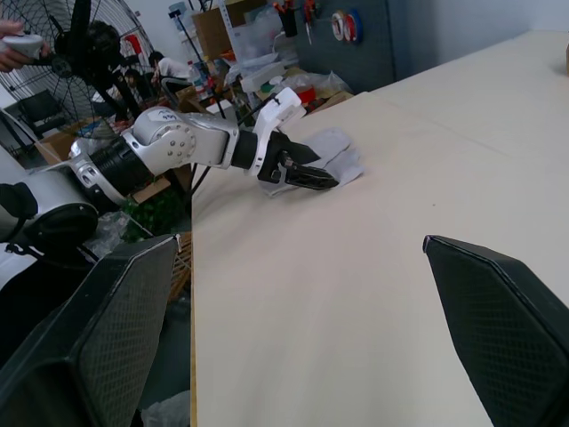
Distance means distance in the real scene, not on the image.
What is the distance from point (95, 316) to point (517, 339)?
0.077m

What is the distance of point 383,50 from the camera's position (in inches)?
35.11

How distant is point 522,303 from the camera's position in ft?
0.210

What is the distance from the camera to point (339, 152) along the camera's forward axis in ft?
1.692

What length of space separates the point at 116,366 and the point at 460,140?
477 millimetres

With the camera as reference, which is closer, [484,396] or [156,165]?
[484,396]

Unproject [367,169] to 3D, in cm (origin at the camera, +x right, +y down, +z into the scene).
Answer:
(11.1, -5.4, 46.0)

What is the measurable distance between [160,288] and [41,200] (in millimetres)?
311

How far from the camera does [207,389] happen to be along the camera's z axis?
26.8cm

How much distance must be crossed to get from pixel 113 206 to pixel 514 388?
38.7 centimetres

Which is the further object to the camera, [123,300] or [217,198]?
[217,198]

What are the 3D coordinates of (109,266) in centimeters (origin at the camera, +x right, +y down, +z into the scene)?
(-3.6, 1.2, 7.2)

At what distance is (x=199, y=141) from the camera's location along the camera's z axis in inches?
15.48

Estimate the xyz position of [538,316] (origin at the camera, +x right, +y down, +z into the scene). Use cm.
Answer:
(4.5, 1.9, 6.1)

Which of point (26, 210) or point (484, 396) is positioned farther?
point (26, 210)

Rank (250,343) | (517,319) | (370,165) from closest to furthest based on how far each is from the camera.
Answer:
(517,319) < (250,343) < (370,165)

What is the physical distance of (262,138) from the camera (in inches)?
15.95

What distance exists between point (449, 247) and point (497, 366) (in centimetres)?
3.0

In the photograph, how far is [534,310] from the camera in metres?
0.062

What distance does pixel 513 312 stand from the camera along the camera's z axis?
6.5 centimetres

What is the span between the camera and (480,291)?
7.6cm

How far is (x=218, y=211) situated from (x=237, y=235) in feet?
0.249

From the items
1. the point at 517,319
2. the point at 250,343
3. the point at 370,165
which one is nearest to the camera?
the point at 517,319
